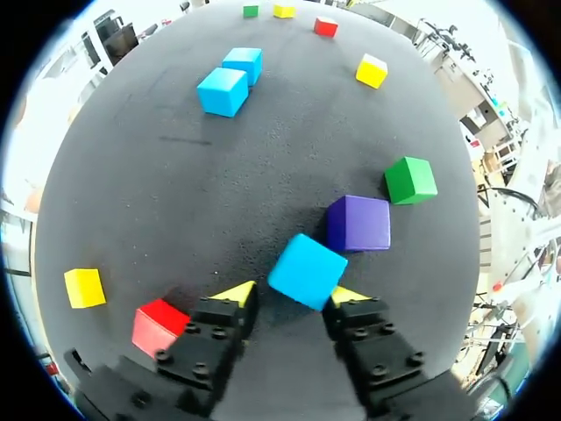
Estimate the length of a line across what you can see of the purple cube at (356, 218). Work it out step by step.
True span ≈ 3.0 cm
Edge pixels: (356, 196), (356, 251)
Span in the image = 251 - 196 = 55 px
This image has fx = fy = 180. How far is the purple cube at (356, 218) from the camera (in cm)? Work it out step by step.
Distance = focal length · true span / span in the image = 180 · 3.0 / 55 = 9.8 cm
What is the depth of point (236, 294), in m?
0.088
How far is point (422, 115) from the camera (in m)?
0.175
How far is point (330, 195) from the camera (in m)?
0.128
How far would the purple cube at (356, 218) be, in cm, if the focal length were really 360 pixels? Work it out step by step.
Distance = focal length · true span / span in the image = 360 · 3.0 / 55 = 19.6 cm
